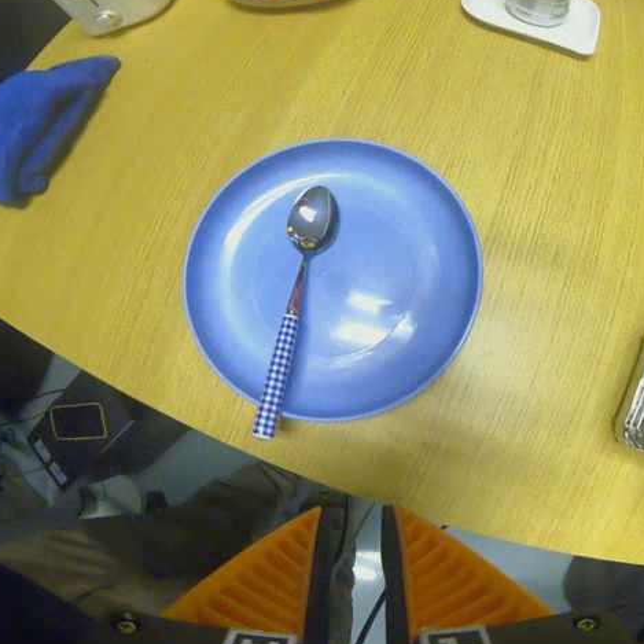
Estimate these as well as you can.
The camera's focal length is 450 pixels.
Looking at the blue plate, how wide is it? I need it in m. 0.199 m.
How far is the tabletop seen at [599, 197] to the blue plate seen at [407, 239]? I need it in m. 0.158 m.
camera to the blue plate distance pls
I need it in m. 0.301 m.
